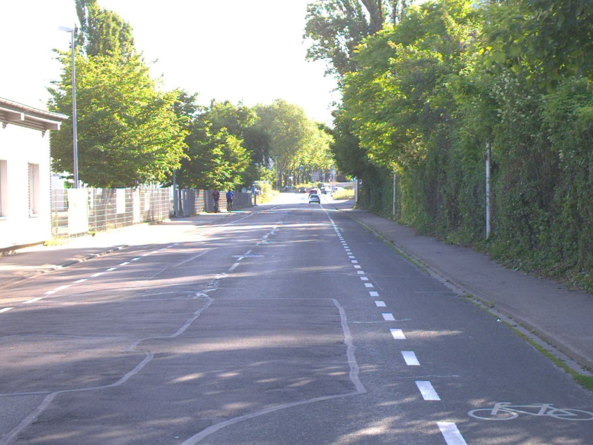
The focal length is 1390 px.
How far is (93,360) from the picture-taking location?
12.7 m

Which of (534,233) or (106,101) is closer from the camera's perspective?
(534,233)

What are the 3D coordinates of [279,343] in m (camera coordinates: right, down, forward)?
(-0.18, 1.21, 13.89)

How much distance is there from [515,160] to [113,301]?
37.0ft

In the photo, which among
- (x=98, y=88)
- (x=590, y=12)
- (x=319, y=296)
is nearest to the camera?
(x=590, y=12)

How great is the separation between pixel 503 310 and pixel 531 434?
955cm

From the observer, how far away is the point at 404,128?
4790 cm

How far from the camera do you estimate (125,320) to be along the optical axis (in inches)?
662

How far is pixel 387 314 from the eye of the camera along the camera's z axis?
17.4 meters

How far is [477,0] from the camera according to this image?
48.4 metres

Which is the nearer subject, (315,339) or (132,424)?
(132,424)

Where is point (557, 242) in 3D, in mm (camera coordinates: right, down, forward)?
(4713, 364, 24936)

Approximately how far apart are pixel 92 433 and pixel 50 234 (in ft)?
99.1

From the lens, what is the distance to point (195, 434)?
897cm

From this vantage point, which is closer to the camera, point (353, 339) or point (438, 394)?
point (438, 394)

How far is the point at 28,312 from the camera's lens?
18780mm

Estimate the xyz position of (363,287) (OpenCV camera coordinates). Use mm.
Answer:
(1100, 1062, 22689)

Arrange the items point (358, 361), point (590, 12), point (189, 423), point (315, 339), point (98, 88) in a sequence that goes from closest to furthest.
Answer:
point (189, 423) → point (358, 361) → point (315, 339) → point (590, 12) → point (98, 88)

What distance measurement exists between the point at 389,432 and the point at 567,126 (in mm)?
14564

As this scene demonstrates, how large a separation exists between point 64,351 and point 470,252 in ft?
70.8

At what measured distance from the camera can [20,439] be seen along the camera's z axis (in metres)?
9.02

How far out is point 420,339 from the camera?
48.0ft

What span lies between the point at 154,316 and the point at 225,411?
24.9 feet
